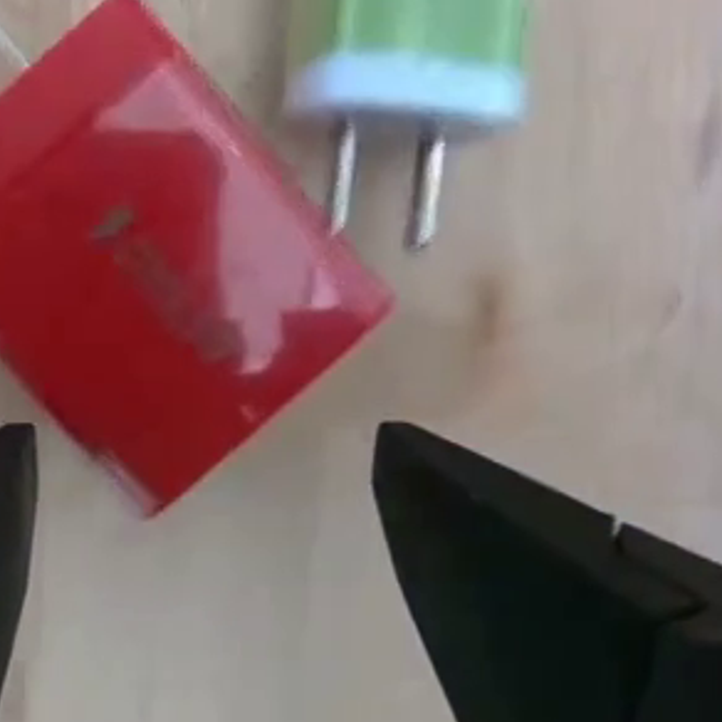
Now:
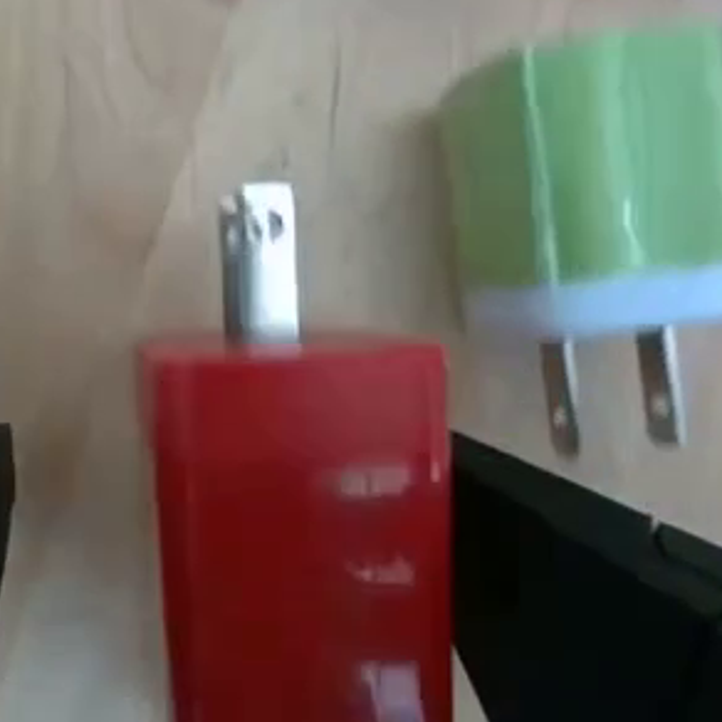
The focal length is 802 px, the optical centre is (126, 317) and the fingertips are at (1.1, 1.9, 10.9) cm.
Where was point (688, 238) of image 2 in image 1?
[463, 28]
